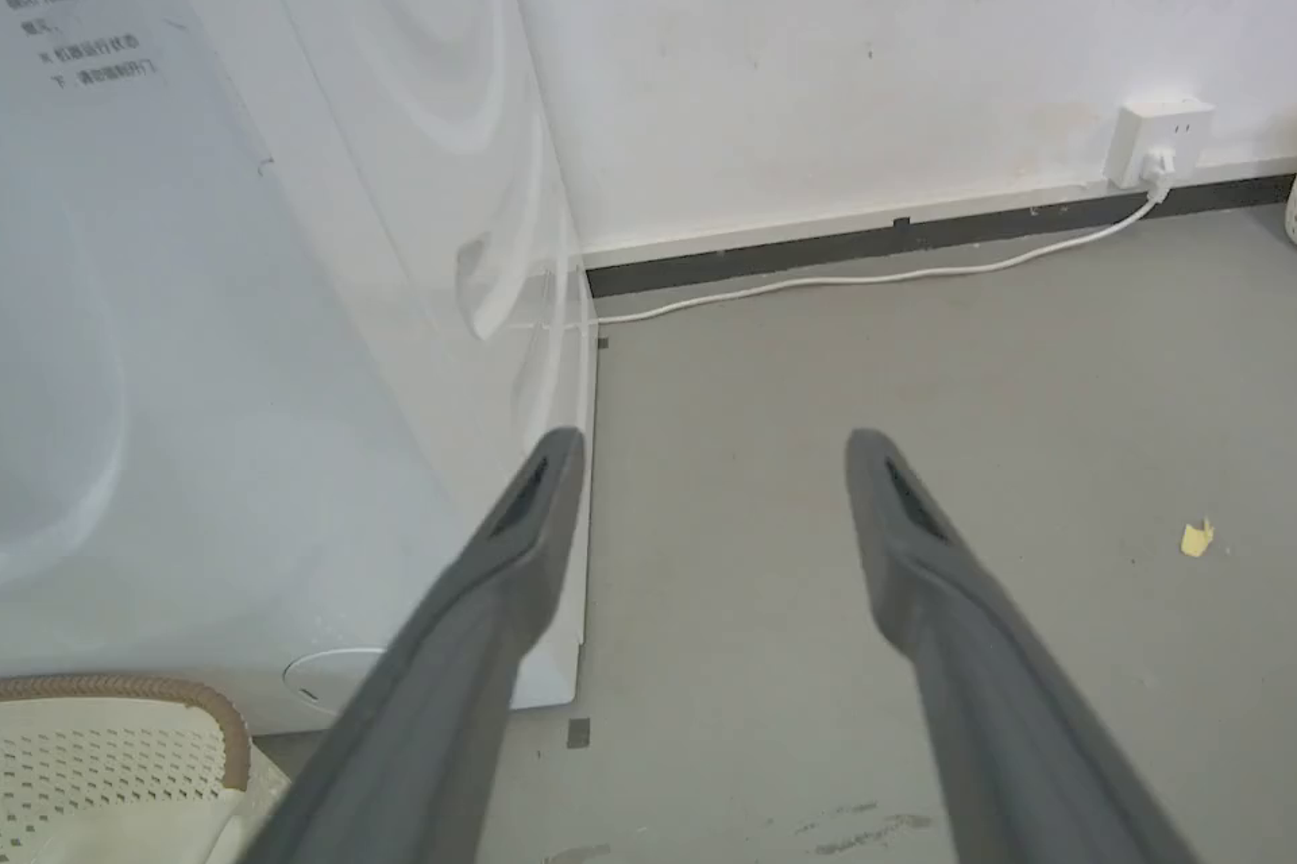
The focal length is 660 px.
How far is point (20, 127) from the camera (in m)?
0.178
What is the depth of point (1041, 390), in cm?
65.2
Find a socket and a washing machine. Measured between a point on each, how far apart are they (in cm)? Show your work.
Socket: at (1160, 123), depth ≈ 73.1 cm
Washing machine: at (217, 305), depth ≈ 22.1 cm
Offset in the image plane ≈ 74.9 cm
Depth offset = 73.1 - 22.1 = 51.0 cm
Straight-line distance = √(offset in the image plane² + depth offset²) = √(74.9² + 51.0²) = 90.6 cm
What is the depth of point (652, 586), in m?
0.551
